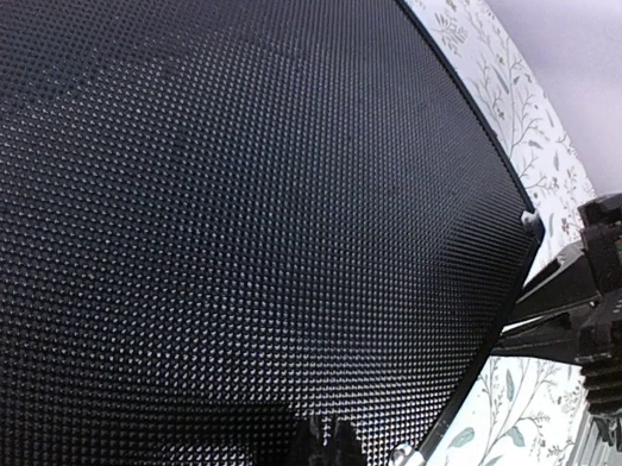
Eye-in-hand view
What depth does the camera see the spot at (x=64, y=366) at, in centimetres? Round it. Somewhere near 7 centimetres.
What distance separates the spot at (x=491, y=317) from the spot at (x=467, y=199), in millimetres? Around 49 millimetres, point to point.
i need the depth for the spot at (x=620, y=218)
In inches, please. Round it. I'd say 6 inches.
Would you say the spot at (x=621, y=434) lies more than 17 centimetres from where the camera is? Yes
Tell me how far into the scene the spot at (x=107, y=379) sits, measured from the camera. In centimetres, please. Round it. I'd estimate 8 centimetres.
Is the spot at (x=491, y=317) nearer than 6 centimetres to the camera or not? No
